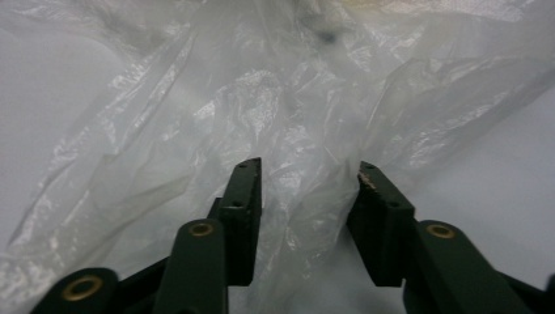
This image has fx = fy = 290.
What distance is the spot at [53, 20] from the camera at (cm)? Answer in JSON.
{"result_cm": 14.6}
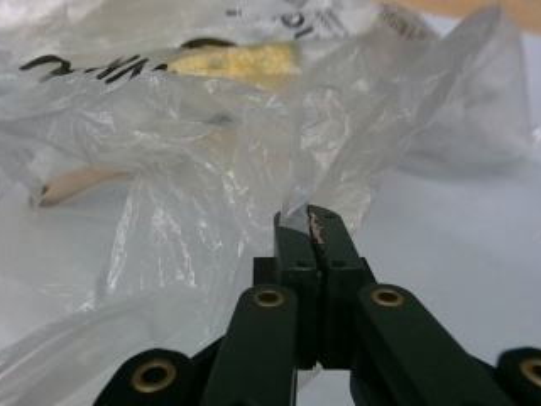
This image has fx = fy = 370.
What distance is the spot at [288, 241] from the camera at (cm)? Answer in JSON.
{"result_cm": 9.0}
